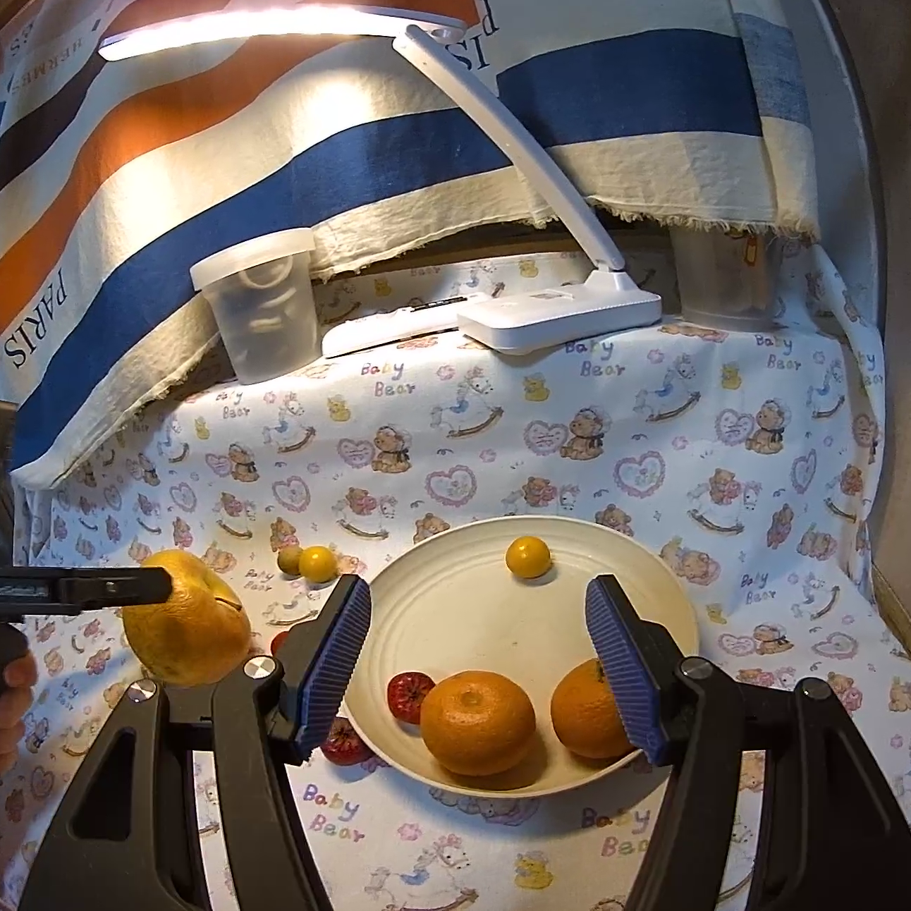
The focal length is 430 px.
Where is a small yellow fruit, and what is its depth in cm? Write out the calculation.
Position in the image: (529, 557)
Opposite edges: (517, 537), (538, 578)
Size in the image = √((538 - 517)² + (578 - 537)²) = 46 px
Physical size ≈ 2.9 cm
Depth = focal length × physical size / size in the image = 430 × 2.9 / 46 = 27.1 cm
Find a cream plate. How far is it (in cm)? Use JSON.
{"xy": [465, 615], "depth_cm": 25.4}
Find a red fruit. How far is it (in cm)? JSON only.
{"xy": [409, 696], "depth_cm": 18.6}
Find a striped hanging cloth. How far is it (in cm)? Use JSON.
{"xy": [197, 170], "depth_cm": 24.4}
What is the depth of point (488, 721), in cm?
15.2
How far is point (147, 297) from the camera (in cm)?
24.2
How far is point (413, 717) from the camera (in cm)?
18.2
